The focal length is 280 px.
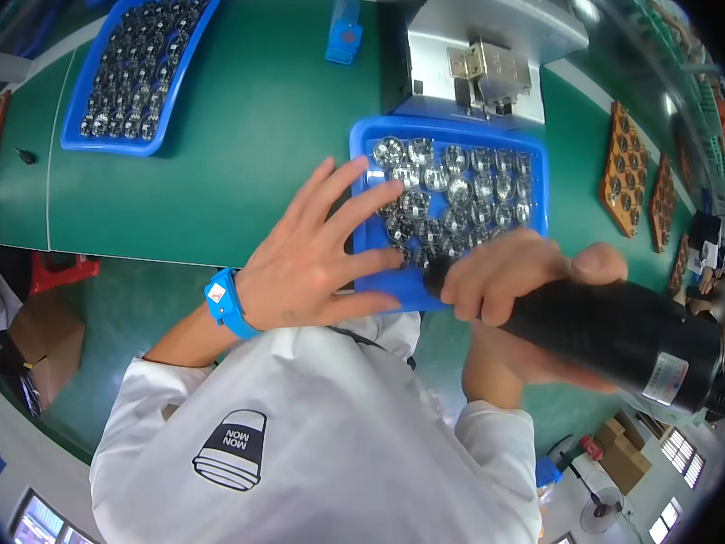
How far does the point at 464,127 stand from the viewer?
21.2cm

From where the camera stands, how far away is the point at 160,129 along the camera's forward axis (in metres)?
0.170

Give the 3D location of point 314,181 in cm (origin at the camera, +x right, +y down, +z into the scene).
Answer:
(-3.7, -7.1, 20.9)

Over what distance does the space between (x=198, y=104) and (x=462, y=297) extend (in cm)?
26.5

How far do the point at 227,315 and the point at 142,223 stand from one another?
0.134m

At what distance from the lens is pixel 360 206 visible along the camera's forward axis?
19.5cm

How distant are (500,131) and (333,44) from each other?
17.1 centimetres

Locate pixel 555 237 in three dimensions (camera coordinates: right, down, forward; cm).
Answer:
(22.0, -3.8, 25.8)

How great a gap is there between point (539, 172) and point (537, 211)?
0.145ft

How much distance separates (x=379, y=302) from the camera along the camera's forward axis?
22.8cm

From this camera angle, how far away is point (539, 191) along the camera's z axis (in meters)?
0.249

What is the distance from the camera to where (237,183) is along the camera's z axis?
0.222m

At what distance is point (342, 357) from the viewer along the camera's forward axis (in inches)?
11.74

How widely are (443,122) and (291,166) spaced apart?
0.139m

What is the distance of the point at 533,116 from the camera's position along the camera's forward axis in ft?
0.543

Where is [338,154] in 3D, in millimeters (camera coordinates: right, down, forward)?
(-20, -105, 233)

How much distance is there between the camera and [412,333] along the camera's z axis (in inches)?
19.66

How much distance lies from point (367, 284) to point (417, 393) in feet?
0.482
